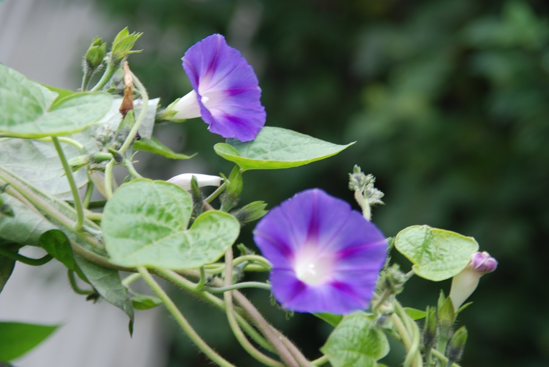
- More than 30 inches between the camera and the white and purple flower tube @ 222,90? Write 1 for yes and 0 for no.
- 0
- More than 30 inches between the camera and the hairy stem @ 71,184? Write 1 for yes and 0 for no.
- 0
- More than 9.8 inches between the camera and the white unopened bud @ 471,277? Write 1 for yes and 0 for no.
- 1
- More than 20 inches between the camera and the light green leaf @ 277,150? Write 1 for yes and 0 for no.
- 0
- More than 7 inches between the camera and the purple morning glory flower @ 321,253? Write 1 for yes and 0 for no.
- 1
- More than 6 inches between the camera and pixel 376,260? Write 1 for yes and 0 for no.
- 1
